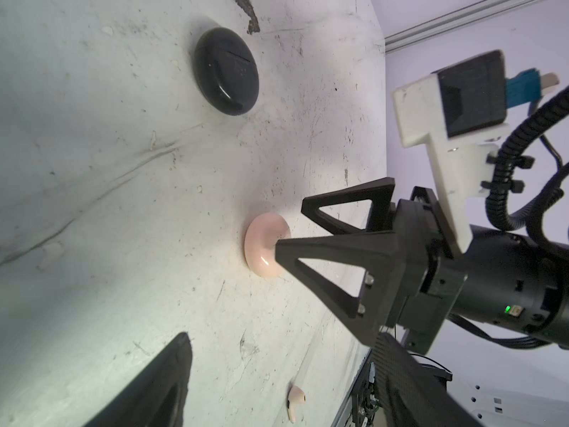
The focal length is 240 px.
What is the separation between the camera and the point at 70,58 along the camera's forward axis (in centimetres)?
10.2

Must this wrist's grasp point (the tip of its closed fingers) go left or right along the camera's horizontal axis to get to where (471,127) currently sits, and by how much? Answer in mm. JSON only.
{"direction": "right", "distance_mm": 88}

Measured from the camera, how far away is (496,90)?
0.106 metres

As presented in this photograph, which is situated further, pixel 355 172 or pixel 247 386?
pixel 355 172

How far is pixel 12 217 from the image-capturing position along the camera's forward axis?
89mm

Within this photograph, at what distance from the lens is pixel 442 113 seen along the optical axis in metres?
0.115

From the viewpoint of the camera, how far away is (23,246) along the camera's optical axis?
91mm

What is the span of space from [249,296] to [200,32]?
0.587 ft

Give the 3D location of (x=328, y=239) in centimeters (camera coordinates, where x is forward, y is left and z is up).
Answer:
(14.7, -2.7, -1.5)

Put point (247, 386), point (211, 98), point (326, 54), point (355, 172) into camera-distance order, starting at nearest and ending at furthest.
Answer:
point (211, 98)
point (247, 386)
point (326, 54)
point (355, 172)

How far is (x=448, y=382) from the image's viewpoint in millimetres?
477

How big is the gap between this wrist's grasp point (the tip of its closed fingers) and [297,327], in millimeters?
176

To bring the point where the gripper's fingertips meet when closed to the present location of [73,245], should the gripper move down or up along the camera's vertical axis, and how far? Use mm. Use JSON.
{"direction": "up", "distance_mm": 37}

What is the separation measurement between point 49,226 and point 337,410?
40.6cm

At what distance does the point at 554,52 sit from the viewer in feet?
1.754

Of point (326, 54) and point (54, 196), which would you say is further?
point (326, 54)

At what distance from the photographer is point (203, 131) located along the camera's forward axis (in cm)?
15.8

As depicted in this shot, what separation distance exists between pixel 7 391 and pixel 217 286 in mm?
97

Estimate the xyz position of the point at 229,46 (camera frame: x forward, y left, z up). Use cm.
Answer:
(14.9, 3.4, 9.7)

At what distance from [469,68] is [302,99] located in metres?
0.186

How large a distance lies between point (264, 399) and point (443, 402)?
19.2 centimetres

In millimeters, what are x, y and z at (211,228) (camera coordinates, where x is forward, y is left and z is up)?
(163, 49, -10)

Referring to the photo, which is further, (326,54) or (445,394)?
(326,54)

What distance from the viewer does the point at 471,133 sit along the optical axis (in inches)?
4.51

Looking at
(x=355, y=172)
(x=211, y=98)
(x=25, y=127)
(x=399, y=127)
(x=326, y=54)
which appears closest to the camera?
(x=25, y=127)

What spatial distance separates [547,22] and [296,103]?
0.721 metres

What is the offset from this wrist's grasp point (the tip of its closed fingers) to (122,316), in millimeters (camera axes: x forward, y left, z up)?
(23, 80, 2)
